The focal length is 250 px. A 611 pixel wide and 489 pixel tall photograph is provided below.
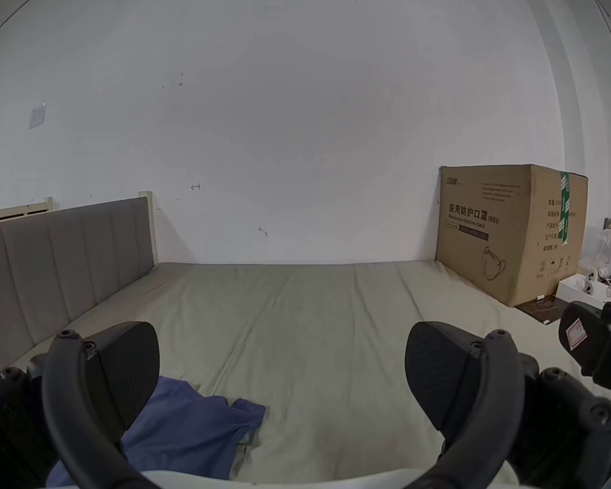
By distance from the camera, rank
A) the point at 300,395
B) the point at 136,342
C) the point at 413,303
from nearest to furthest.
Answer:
the point at 136,342 < the point at 300,395 < the point at 413,303

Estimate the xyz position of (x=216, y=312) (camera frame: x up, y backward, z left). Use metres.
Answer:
(-0.222, -0.725, 0.273)

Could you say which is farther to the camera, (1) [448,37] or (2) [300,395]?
(1) [448,37]

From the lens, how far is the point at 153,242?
1.10 metres

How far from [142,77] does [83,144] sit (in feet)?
1.82

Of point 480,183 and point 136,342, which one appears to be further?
point 480,183

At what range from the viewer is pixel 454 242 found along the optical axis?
1074 millimetres

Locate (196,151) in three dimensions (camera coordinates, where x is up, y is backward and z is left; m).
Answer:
(0.439, -1.040, 0.521)

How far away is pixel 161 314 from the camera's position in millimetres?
675

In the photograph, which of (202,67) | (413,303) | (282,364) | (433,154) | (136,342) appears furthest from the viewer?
(433,154)

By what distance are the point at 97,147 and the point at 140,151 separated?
13.04 inches

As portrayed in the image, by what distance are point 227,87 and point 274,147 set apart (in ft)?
1.27

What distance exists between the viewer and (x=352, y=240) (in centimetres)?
120.4

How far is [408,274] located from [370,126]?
0.71 meters

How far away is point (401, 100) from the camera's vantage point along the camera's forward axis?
103.4 centimetres

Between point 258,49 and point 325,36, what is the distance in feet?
1.16

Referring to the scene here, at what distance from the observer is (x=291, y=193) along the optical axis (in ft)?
3.69

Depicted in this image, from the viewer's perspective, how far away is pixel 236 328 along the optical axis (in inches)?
25.71

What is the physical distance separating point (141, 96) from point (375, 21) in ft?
4.37

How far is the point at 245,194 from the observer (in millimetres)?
1112

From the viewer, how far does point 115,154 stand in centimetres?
99.7

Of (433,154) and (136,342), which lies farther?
(433,154)

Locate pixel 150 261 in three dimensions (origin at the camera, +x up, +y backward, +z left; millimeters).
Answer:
(-106, -1050, 759)
